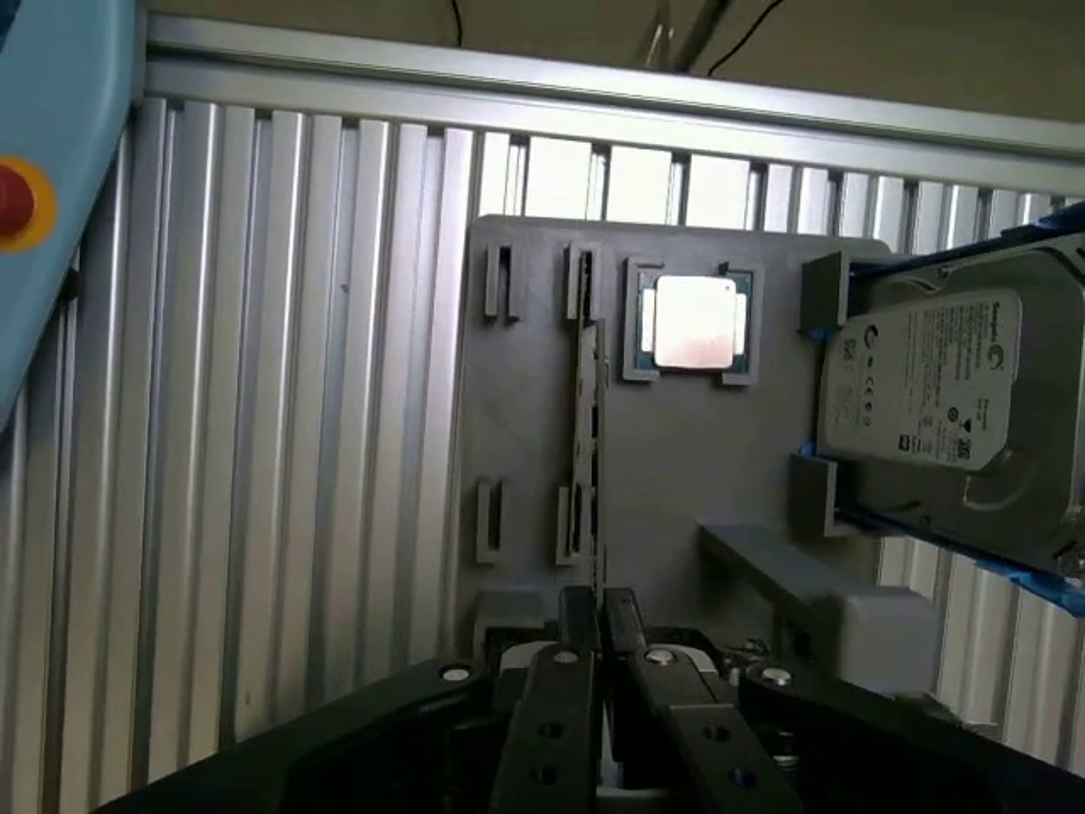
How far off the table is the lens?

~325 mm

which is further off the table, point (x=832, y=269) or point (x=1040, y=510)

Point (x=1040, y=510)

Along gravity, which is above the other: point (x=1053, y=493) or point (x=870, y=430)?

Point (x=1053, y=493)

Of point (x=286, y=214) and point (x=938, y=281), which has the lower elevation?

Point (x=286, y=214)

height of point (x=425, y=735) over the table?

~230 mm

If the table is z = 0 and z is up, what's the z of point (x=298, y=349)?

~0 mm

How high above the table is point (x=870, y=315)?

~55 mm

